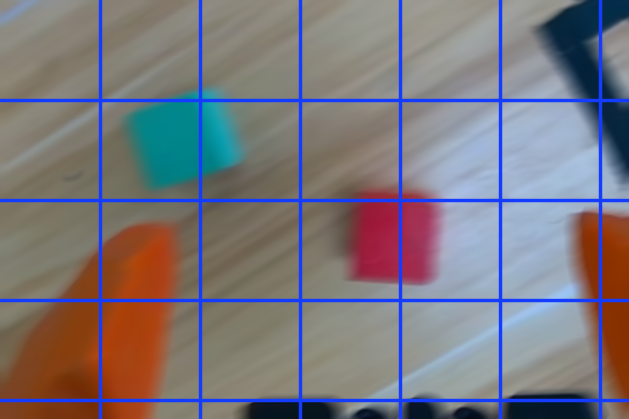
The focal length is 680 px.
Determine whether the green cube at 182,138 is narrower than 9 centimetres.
Yes.
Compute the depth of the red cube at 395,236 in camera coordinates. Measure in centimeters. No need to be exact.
33 centimetres.
